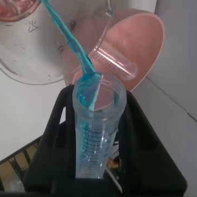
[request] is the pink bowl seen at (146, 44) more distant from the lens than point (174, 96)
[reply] no
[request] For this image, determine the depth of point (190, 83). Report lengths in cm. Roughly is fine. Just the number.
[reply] 35
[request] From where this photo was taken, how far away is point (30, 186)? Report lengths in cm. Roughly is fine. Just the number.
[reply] 6
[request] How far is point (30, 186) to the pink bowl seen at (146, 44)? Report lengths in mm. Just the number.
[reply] 255
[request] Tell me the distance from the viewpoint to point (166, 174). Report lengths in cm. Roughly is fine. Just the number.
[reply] 7
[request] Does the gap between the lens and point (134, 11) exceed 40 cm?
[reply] no
